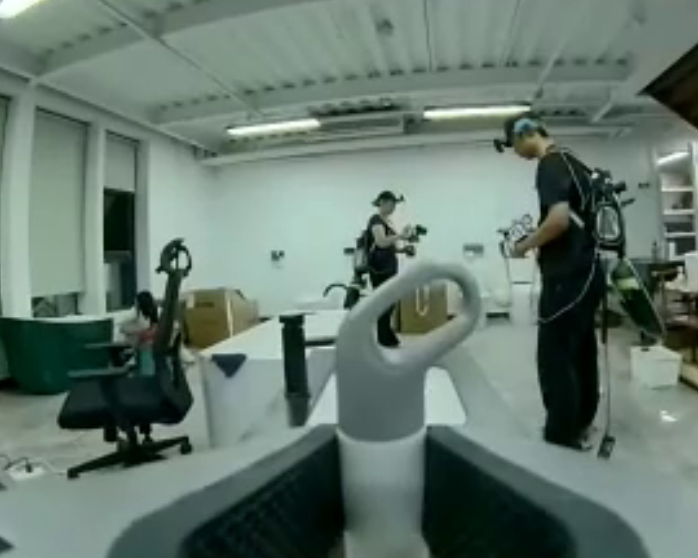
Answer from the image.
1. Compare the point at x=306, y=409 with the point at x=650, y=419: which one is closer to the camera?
the point at x=306, y=409
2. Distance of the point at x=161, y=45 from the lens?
roughly 253 centimetres
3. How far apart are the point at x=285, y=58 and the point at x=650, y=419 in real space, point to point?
roughly 399 centimetres
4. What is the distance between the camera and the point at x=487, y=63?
roughly 339 centimetres
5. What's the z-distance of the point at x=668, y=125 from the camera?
roughly 380 centimetres
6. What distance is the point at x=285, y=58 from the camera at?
roughly 328 centimetres
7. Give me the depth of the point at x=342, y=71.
roughly 358 centimetres
